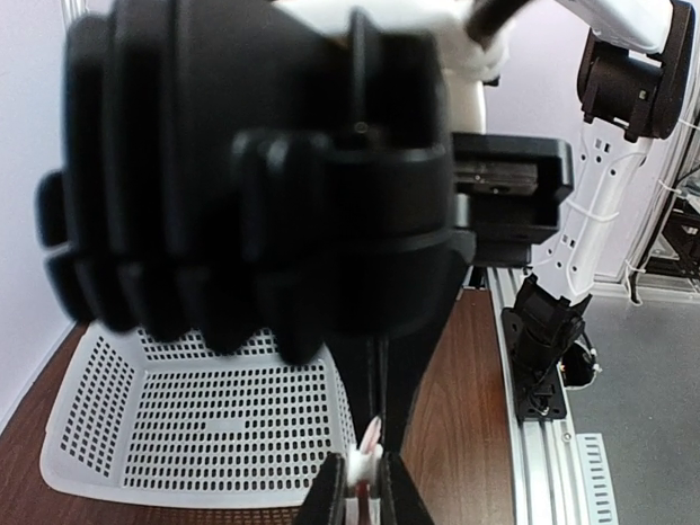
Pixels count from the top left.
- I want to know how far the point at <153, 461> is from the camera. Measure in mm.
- It's roughly 365 millimetres from the lens.
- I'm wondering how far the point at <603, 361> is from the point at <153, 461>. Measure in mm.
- About 628 millimetres, straight-line.
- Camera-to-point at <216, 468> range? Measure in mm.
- Looks like 366 millimetres.
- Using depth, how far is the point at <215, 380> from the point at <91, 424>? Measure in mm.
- I get 176 millimetres.
